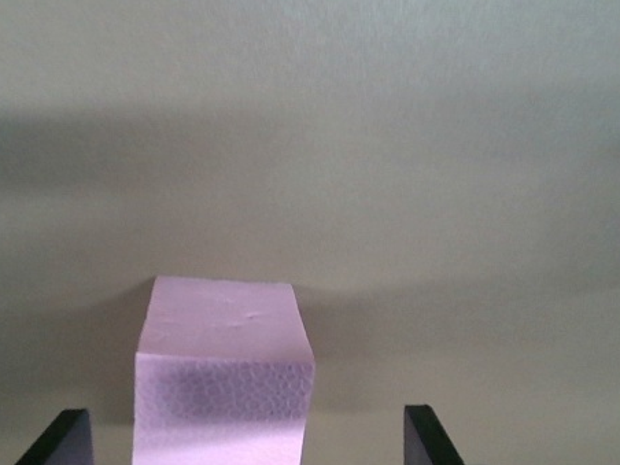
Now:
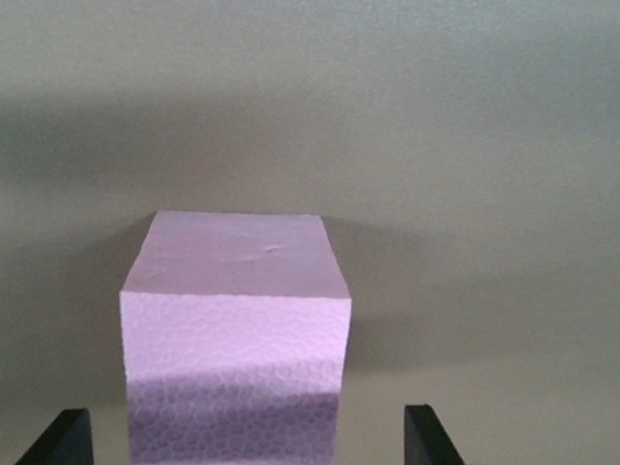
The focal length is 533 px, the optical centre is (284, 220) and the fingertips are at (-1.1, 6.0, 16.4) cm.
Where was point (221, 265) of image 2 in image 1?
[213, 330]
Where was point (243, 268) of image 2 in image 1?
[230, 333]
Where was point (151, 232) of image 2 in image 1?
[154, 297]
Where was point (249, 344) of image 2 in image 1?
[235, 397]
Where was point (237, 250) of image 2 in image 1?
[225, 316]
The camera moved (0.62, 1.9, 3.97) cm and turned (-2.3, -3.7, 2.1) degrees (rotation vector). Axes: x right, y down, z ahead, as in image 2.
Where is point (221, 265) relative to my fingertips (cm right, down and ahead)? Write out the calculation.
In image 1: (213, 330)
Lens distortion: small
Without the rotation = (213, 330) rotated by (2.3, 3.7, -2.1) degrees = (252, 309)
Shift in y = 309 - 265 = 44 px
Pixels from centre = 309 - 220 = 89 px
Depth = (focal length * move down - pixels from centre * move ahead) / shift = (533 * 1.9 - 89 * 3.97) / 44 = (1012.7 - 353.33) / 44 = 659.37 / 44 = 15.0 cm
Right of the camera = (x - centre x) * depth / focal length = (221 - 284) * 15.0 / 533 = -1.8 cm
Down from the camera = (y - centre y) * depth / focal length = (265 - 220) * 15.0 / 533 = 1.3 cm
Offset = (right, down, depth) - fingertips = (-1.8, 1.3, 15.0) - (-1.1, 6.0, 16.4) = (-0.7, -4.7, -1.4) cm
If I closed now, would that point be between the fingertips? no
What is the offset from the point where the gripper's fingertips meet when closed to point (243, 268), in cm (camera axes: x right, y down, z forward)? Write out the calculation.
In image 1: (230, 333)
Lens distortion: small
Without the rotation = (230, 333) rotated by (2.3, 3.7, -2.1) degrees = (269, 312)
Shift in y = 312 - 268 = 44 px
Pixels from centre = 312 - 220 = 92 px
Depth = (focal length * move down - pixels from centre * move ahead) / shift = (533 * 1.9 - 92 * 3.97) / 44 = (1012.7 - 365.24) / 44 = 647.46 / 44 = 14.7 cm
Right of the camera = (x - centre x) * depth / focal length = (243 - 284) * 14.7 / 533 = -1.1 cm
Down from the camera = (y - centre y) * depth / focal length = (268 - 220) * 14.7 / 533 = 1.3 cm
Offset = (right, down, depth) - fingertips = (-1.1, 1.3, 14.7) - (-1.1, 6.0, 16.4) = (0.0, -4.7, -1.7) cm
If I closed now, would that point be between the fingertips? no
